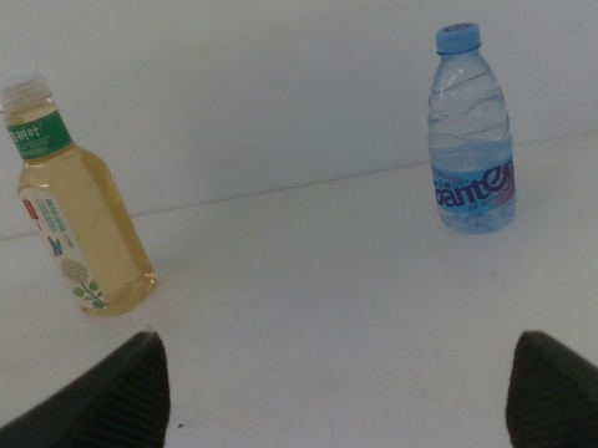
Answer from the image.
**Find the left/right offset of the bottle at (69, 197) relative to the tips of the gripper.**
Measured sideways from the fingers, the position of the bottle at (69, 197) is 7.6 in to the left.

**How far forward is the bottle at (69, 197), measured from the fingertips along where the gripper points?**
For the fingertips to be even with the bottle at (69, 197), the arm must advance 12.5 in.

